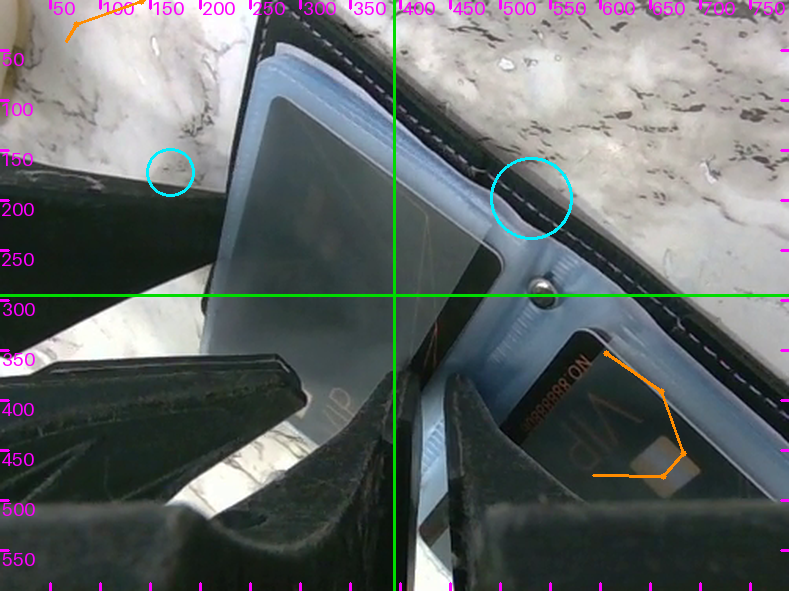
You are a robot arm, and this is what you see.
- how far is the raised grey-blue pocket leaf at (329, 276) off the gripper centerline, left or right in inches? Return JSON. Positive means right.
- {"right_in": -0.9}
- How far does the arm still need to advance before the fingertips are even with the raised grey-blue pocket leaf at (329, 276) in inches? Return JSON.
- {"value_in": 0.6}
